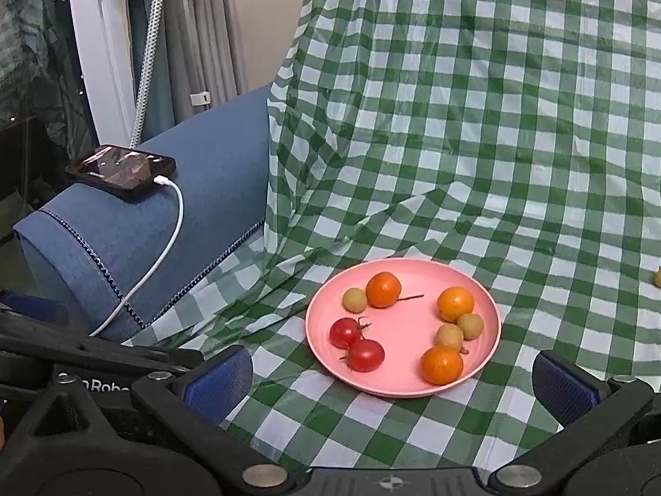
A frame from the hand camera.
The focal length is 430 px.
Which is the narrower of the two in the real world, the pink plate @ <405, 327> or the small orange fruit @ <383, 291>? The small orange fruit
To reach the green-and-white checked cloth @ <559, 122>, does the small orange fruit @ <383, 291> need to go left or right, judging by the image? Right
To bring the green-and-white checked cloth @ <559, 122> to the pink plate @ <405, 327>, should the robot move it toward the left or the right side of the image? Left
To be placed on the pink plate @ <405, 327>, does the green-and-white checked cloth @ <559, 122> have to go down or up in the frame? Down
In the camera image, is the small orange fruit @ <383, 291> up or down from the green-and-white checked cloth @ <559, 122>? Down
